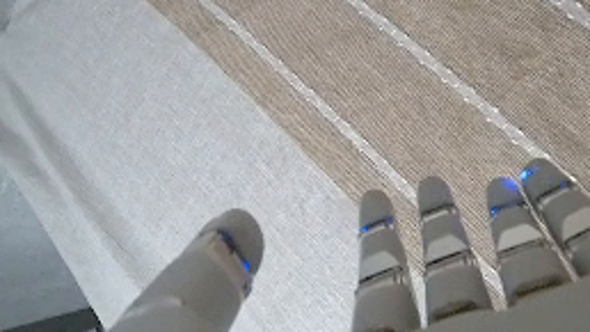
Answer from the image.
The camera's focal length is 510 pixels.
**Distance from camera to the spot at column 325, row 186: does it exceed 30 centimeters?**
yes

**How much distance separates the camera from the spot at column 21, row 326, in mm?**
1643 millimeters

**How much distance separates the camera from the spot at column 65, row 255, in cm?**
91.1 centimeters

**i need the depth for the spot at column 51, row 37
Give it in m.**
0.936 meters

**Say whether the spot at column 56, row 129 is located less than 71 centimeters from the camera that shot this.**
no

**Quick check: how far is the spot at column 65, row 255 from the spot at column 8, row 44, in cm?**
38.9 centimeters

